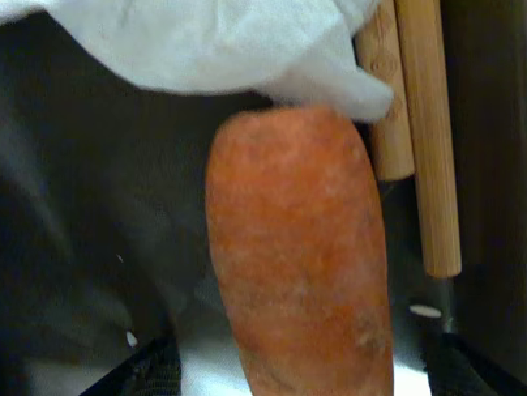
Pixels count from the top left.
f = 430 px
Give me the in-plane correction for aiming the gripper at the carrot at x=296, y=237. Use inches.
Left 0.0 inches, then up 1.7 inches

